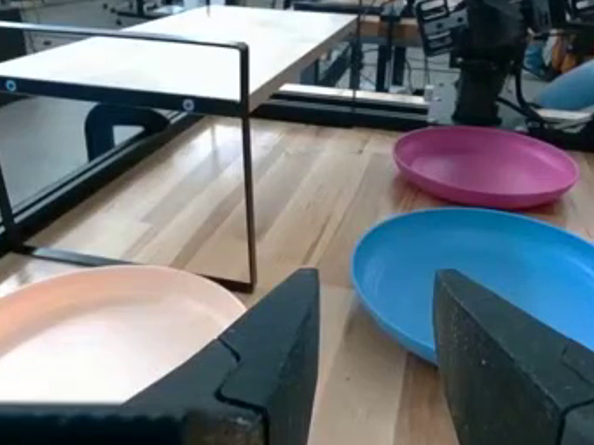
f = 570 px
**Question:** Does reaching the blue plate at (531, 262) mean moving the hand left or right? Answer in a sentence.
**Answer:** Horizontally, the blue plate at (531, 262) is offset from the gripper to the right.

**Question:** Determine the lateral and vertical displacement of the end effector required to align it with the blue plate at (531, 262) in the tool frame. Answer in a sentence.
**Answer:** To center the blue plate at (531, 262) on the tool axis, the gripper moves 14.6 cm to the right and 14.5 cm down.

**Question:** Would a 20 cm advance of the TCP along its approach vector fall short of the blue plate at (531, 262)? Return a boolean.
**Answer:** True

